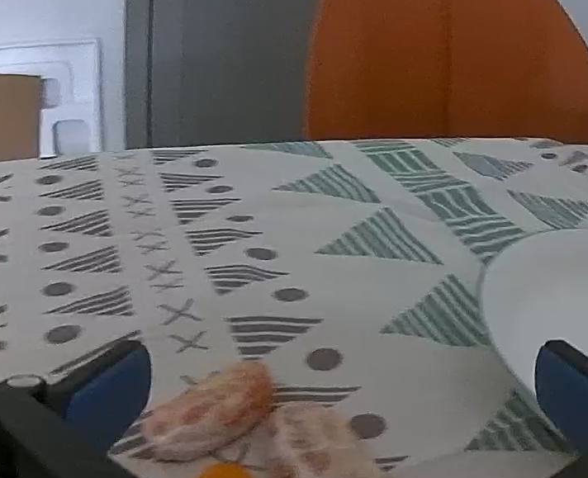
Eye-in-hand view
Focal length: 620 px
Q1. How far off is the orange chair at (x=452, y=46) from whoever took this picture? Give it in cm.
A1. 82.2 centimetres

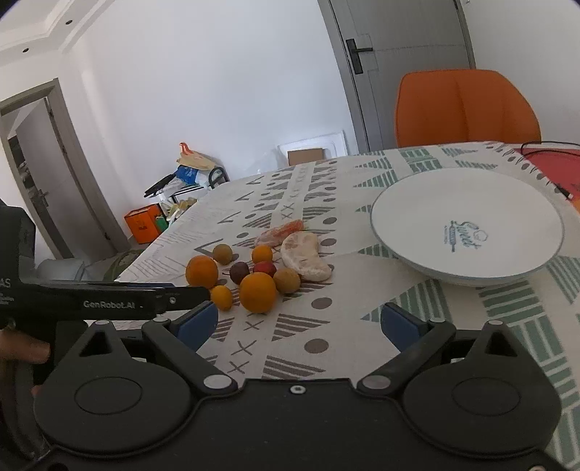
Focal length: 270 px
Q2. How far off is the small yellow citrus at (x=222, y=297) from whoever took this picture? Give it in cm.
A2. 26.2 centimetres

